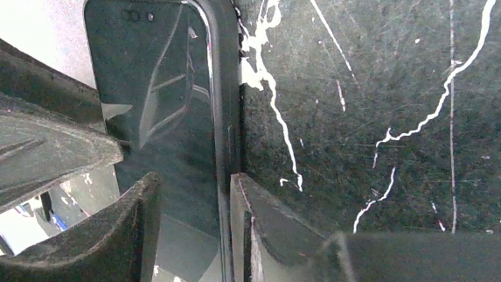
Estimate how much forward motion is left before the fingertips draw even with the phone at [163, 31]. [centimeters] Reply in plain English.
Along the gripper's pointing direction, the phone at [163, 31] lies ahead of the fingertips by 3.6 cm.
